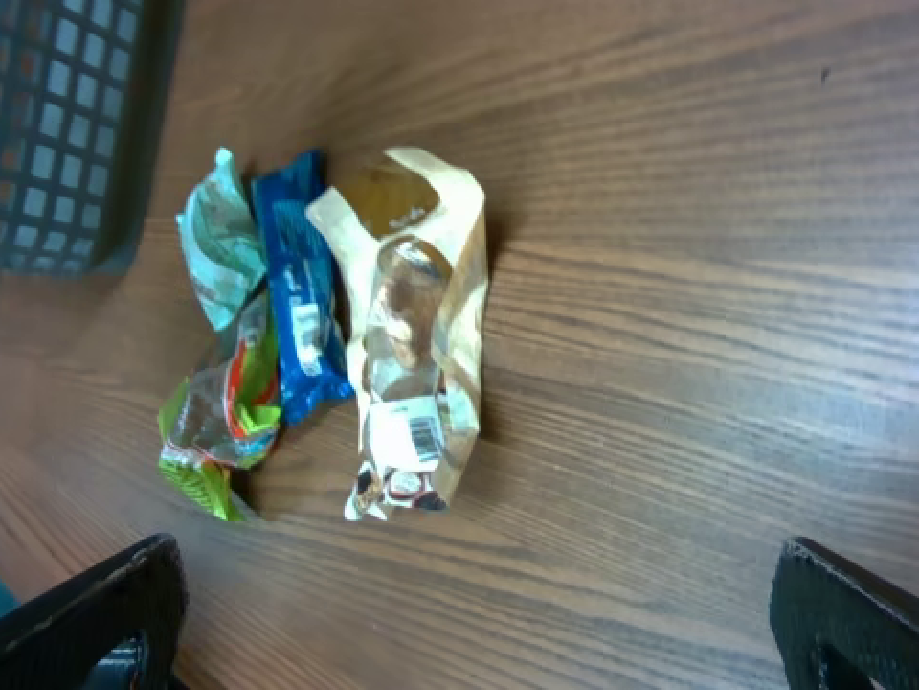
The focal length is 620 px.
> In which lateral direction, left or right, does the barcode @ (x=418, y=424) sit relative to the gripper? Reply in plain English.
I'm going with left.
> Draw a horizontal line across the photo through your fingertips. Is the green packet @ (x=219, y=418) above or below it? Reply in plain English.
The green packet @ (x=219, y=418) appears above the fingertips in the photo.
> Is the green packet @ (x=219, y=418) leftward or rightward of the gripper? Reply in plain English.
That's left.
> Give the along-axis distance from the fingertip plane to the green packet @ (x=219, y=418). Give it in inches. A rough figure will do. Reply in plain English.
11 in from the fingertips.
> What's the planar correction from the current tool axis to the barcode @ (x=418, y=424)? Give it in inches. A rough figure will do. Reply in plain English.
The in-plane displacement from the gripper axis to the barcode @ (x=418, y=424) amounts to 1 in to the left and 4 in down.
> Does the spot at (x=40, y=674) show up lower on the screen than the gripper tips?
Yes.
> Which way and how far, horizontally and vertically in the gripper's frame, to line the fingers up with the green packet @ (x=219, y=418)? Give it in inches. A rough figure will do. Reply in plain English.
It's 7 in to the left and 6 in down.
